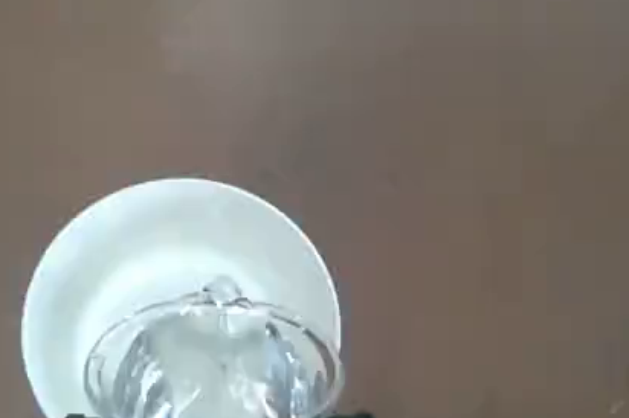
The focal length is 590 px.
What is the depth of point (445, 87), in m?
0.345
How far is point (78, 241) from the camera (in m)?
0.234
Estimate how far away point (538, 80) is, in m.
0.358
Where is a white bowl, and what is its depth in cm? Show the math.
Pixel: (150, 243)
Edges: (21, 326), (312, 244)
Size in pixels = √((312 - 21)² + (326 - 244)²) = 302 px
Actual size ≈ 11.7 cm
Depth = focal length · actual size / size in pixels = 590 · 11.7 / 302 = 22.9 cm
